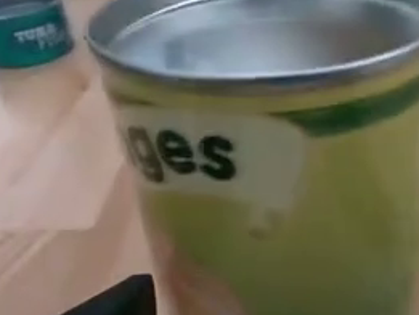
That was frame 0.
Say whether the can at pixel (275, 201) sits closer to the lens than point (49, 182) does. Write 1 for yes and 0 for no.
1
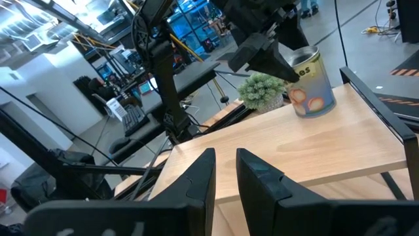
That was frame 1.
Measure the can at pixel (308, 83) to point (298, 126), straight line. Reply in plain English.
Taking depth into account, the can at pixel (308, 83) and point (298, 126) are 73 mm apart.
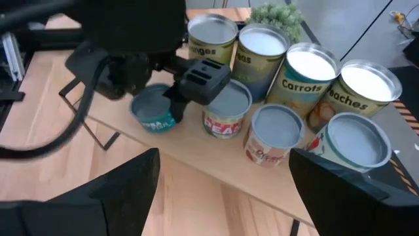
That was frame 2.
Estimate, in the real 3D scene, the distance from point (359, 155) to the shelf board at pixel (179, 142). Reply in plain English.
A straight line from point (359, 155) to the shelf board at pixel (179, 142) would be 211 mm long.
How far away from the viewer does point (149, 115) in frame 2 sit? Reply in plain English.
The camera depth at point (149, 115) in frame 2 is 278 mm.
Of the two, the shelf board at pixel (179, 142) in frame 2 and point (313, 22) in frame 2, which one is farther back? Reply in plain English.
Of the shelf board at pixel (179, 142) in frame 2 and point (313, 22) in frame 2, the one sitting further away is point (313, 22) in frame 2.
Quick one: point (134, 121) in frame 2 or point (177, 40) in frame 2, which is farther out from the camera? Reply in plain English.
Looking at point (177, 40) in frame 2 and point (134, 121) in frame 2, the one further back is point (134, 121) in frame 2.
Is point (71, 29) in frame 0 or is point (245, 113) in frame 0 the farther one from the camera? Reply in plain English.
Between point (71, 29) in frame 0 and point (245, 113) in frame 0, the greater distance from the camera belongs to point (71, 29) in frame 0.
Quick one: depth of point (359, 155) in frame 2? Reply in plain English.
The camera sees point (359, 155) in frame 2 at a depth of 214 mm.
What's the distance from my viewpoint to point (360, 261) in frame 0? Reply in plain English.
Point (360, 261) in frame 0 lies at roughly 94 mm from the camera.
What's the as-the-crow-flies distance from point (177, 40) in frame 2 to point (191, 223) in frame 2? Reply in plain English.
Point (177, 40) in frame 2 and point (191, 223) in frame 2 sit about 334 mm from each other.
